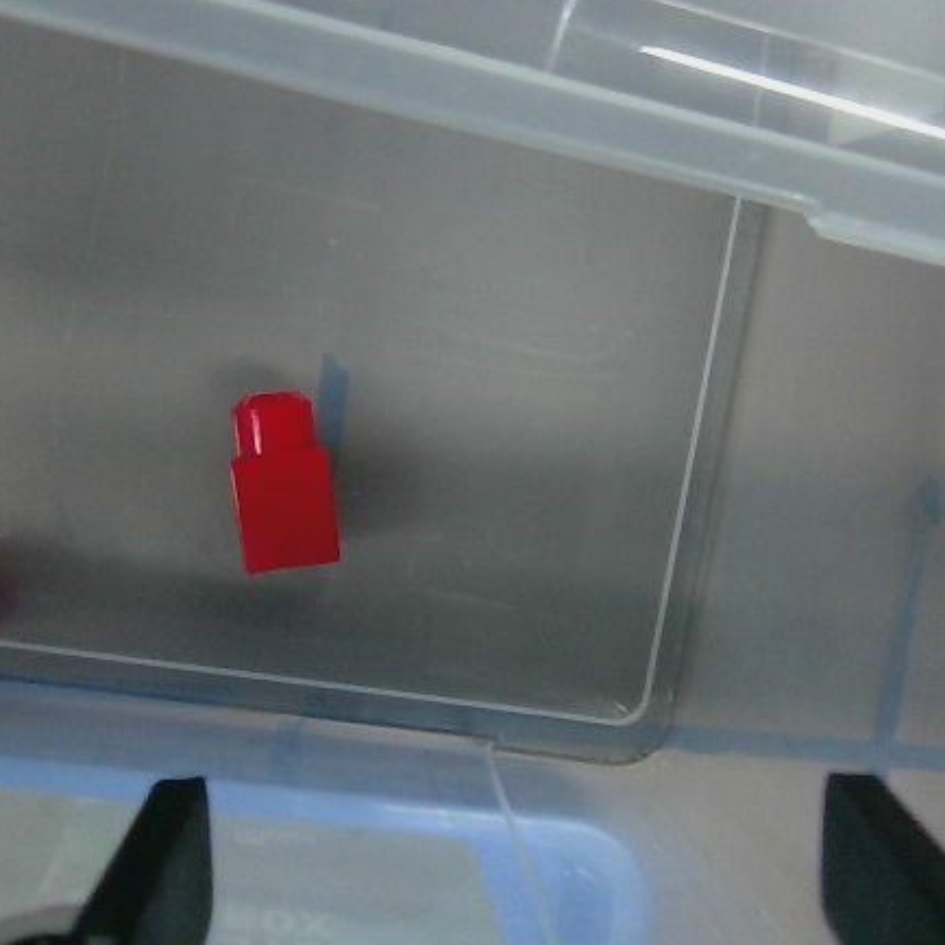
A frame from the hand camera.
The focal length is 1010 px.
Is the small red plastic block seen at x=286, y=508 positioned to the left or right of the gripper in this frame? It's left for the small red plastic block seen at x=286, y=508.
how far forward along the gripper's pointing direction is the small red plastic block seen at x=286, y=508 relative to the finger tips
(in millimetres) 165 mm more.
